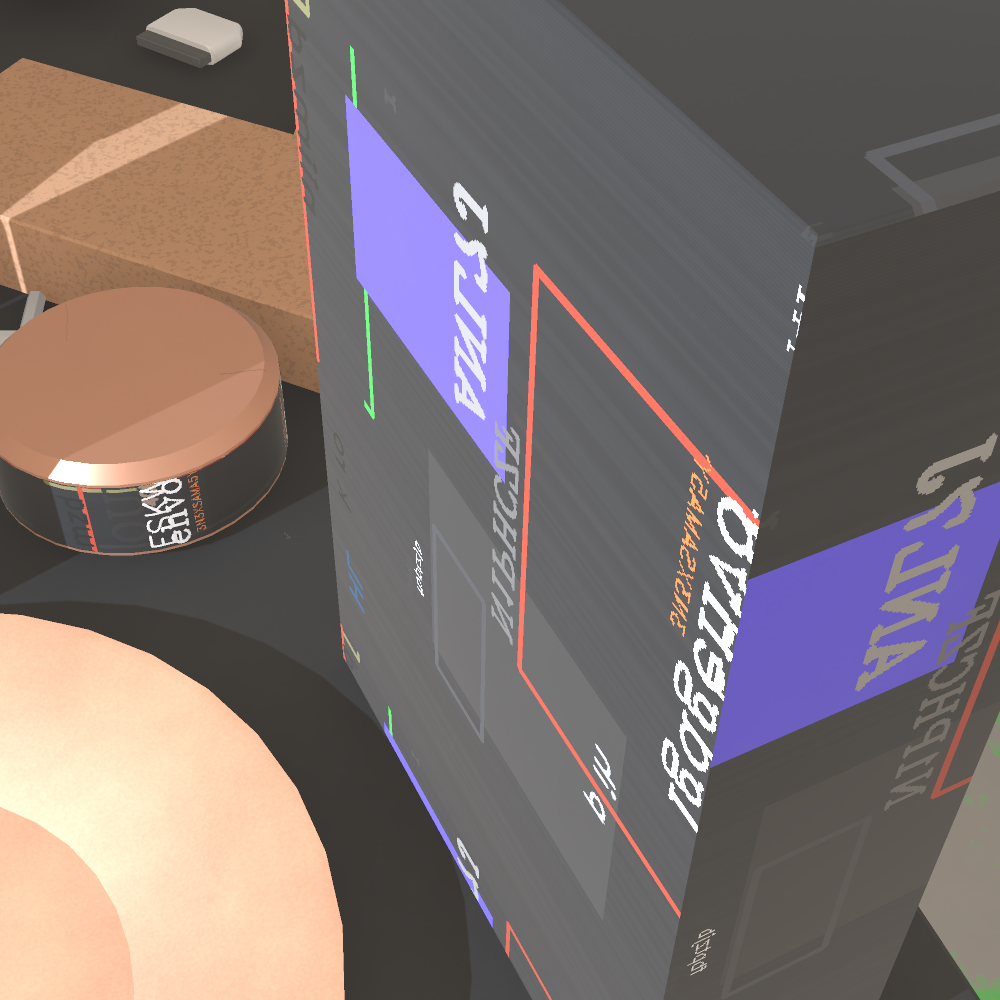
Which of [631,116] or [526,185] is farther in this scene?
[526,185]

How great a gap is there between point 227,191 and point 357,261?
236 millimetres

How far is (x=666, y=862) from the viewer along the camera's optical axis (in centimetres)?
22.7

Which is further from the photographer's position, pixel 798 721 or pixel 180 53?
pixel 180 53

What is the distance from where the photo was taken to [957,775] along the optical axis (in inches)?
9.60

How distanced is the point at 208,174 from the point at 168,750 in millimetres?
222

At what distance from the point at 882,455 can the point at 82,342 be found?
30.8 cm

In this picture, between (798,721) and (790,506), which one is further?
(798,721)

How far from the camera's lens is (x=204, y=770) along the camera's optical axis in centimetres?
35.1

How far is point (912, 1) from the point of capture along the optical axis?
0.175 metres

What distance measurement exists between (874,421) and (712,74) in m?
0.042

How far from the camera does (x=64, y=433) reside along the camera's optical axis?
40.2 cm

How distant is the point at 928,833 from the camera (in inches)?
10.03

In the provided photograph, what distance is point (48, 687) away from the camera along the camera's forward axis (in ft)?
1.208

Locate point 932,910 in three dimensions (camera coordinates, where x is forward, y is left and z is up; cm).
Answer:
(116.7, -33.7, -32.0)

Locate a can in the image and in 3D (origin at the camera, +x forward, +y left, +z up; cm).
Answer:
(138,420), at (40.6, 9.8, 2.2)

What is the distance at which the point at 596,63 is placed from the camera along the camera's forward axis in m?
0.168

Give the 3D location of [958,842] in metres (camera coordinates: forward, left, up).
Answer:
(1.210, -0.371, -0.277)
